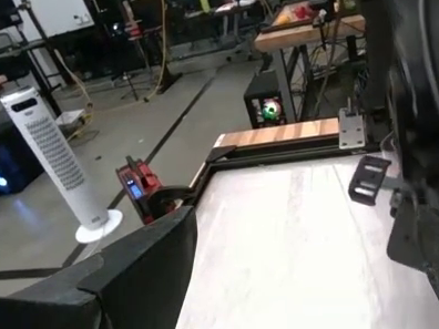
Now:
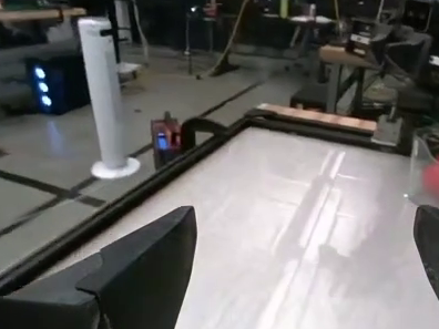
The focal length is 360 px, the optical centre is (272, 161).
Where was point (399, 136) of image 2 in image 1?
[365, 134]
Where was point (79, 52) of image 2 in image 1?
[14, 125]
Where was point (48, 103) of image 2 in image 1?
[4, 183]
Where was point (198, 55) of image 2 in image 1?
[138, 76]
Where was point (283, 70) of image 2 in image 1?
[226, 62]
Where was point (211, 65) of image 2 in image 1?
[154, 83]
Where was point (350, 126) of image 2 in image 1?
[314, 136]
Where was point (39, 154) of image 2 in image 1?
[16, 240]
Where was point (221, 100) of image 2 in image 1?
[176, 117]
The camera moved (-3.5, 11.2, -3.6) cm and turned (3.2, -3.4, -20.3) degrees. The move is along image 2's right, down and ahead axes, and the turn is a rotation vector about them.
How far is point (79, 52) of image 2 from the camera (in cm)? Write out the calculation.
Match in image 1: (14, 125)
Lens distortion: too large to triangulate
Estimated depth ~ 336.9 cm
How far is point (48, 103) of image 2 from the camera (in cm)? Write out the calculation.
Match in image 1: (4, 183)
Lens distortion: too large to triangulate
Estimated depth ~ 330.1 cm
